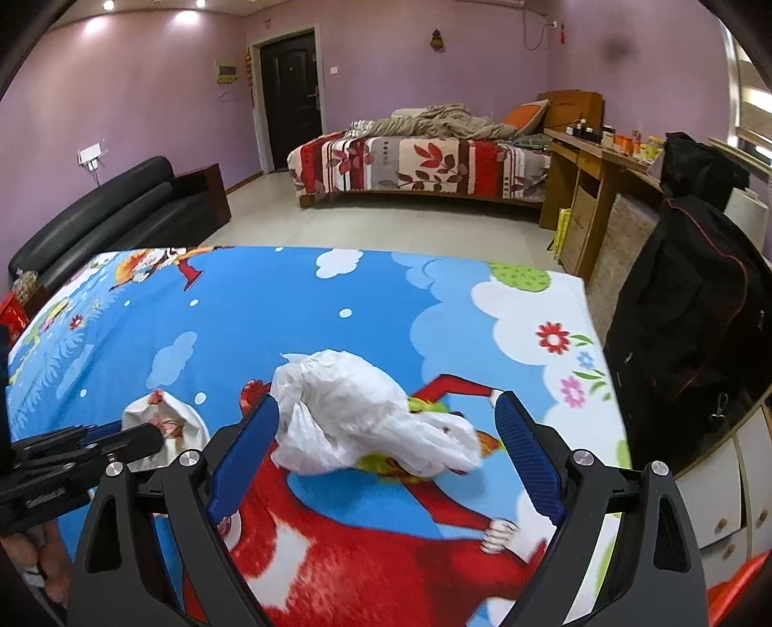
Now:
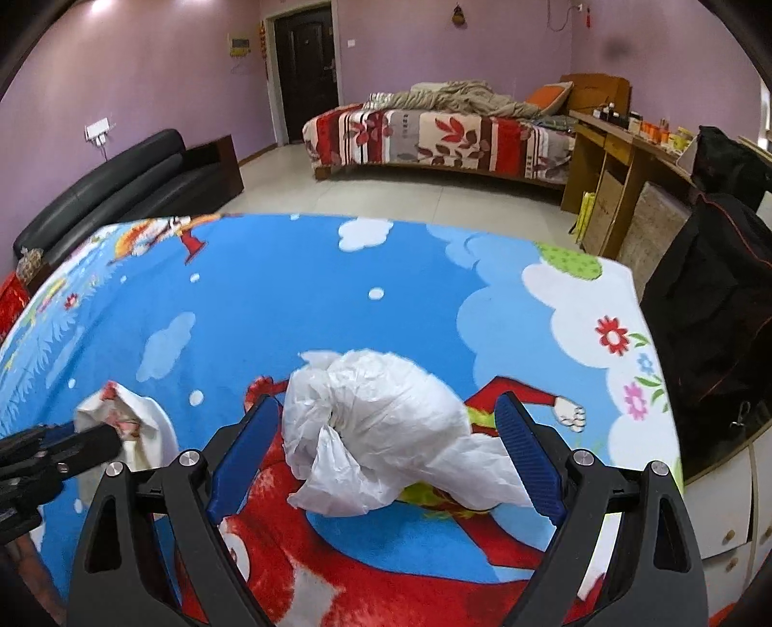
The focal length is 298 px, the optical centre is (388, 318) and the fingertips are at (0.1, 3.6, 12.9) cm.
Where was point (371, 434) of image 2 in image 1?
[330, 406]
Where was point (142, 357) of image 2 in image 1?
[151, 369]
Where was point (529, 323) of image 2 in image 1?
[474, 331]
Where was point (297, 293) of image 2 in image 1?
[281, 314]
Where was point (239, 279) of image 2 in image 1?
[232, 303]
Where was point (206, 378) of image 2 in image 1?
[206, 383]
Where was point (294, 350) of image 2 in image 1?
[276, 352]
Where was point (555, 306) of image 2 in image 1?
[499, 316]
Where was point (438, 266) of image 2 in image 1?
[399, 287]
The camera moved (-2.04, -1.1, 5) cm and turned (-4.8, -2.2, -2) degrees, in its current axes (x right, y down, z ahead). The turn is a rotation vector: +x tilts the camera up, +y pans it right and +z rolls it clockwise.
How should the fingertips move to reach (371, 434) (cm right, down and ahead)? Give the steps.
Match in image 1: (330, 406)
Lens distortion: small
Without the rotation = (330, 406) rotated by (4.8, 2.2, 2) degrees = (340, 377)
Shift in y = 377 - 434 = -57 px
Pixels from centre = 377 - 318 = 59 px
Depth = (focal length * move down - pixels from centre * move ahead) / shift = (298 * (-1.1) - 59 * 5) / (-57) = (-327.8 - 295) / (-57) = -622.8 / (-57) = 10.9 cm
Right of the camera ~ -0.6 cm
Down from the camera ~ 4.5 cm
From the fingertips = (right, down, depth) - fingertips = (-0.6, 4.5, 10.9) - (0.1, 3.6, 12.9) = (-0.7, 0.9, -2.0) cm
Is that point where the fingertips would close? yes
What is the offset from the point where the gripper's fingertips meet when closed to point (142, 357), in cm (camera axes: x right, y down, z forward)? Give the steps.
Match in image 1: (151, 369)
Lens distortion: too large to triangulate
Estimated depth ~ 19.9 cm
Right of the camera ~ -22.3 cm
Down from the camera ~ 3.6 cm
From the fingertips = (right, down, depth) - fingertips = (-22.3, 3.6, 19.9) - (0.1, 3.6, 12.9) = (-22.4, 0.0, 7.0) cm
Is that point where the fingertips would close? no
